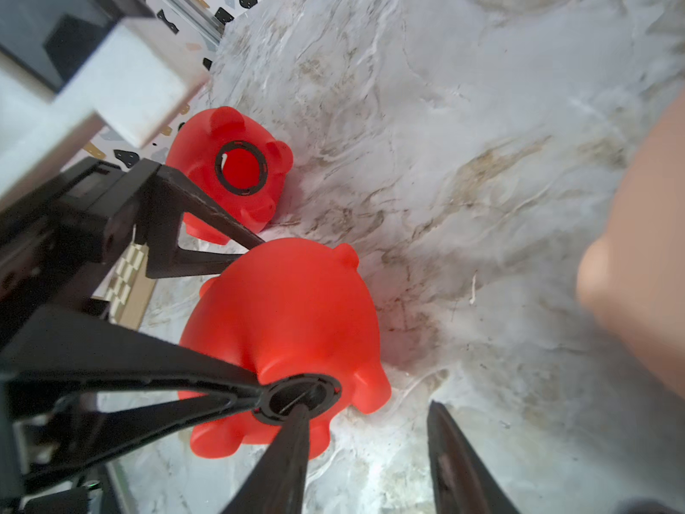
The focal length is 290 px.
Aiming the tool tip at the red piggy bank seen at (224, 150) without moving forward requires 12.5 cm to the left and 5.2 cm up.
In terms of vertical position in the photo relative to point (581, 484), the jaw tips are further up.
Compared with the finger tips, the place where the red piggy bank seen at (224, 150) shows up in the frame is higher.
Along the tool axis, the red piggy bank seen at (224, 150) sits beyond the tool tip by 19.4 cm.
